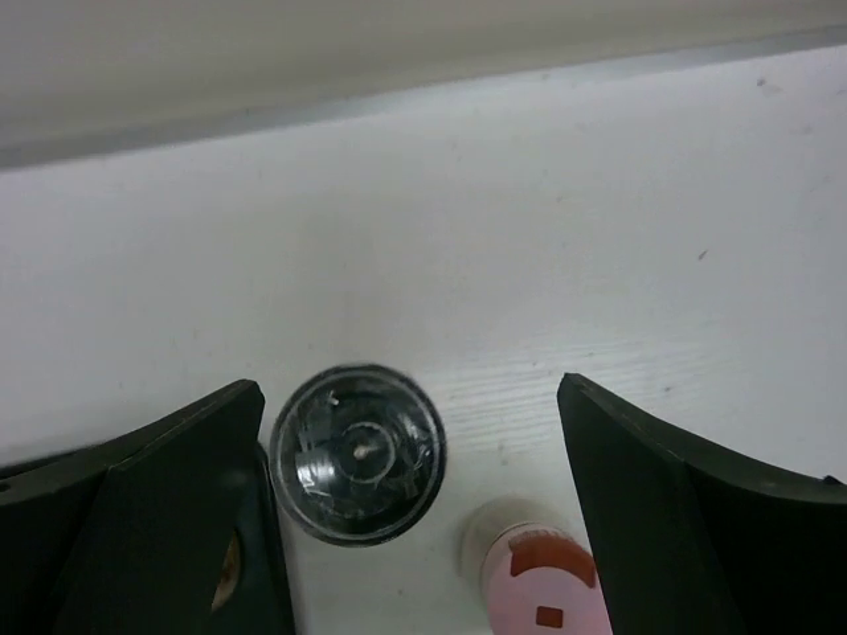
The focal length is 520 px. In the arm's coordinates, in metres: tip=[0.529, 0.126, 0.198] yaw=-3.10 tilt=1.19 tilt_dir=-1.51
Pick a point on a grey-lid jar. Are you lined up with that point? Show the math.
Grey-lid jar: at (357, 454)
Going straight down, the gripper lands at: (420, 411)
Offset right in the image ≈ -0.022 m
Offset up in the image ≈ -0.015 m
Image right, in the arm's axes = (cos(yaw), sin(yaw)) = (cos(-3.10), sin(-3.10)) = (-0.999, -0.042)
Image up, in the arm's axes = (-sin(yaw), cos(yaw)) = (0.042, -0.999)
Move = offset right × image right + offset up × image up = -0.022 × (-0.999, -0.042) + (-0.015) × (0.042, -0.999) = (0.021, 0.016) m
Target = tip + move = (0.529, 0.126) + (0.021, 0.016) = (0.550, 0.142) m
Distance to move = √(0.021² + 0.016²) = 0.026 m
Lined up (within 0.02 m)? 0.026 ≥ 0.02, so no
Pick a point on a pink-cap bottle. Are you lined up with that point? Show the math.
Pink-cap bottle: at (536, 592)
Going straight down, the gripper lands at: (420, 411)
Offset right in the image ≈ 0.040 m
Offset up in the image ≈ -0.064 m
Image right, in the arm's axes = (cos(yaw), sin(yaw)) = (cos(-3.10), sin(-3.10)) = (-0.999, -0.042)
Image up, in the arm's axes = (-sin(yaw), cos(yaw)) = (0.042, -0.999)
Move = offset right × image right + offset up × image up = 0.040 × (-0.999, -0.042) + (-0.064) × (0.042, -0.999) = (-0.043, 0.062) m
Target = tip + move = (0.529, 0.126) + (-0.043, 0.062) = (0.486, 0.188) m
Distance to move = √((-0.043)² + 0.062²) = 0.075 m
Lined up (within 0.02 m)? 0.075 ≥ 0.02, so no
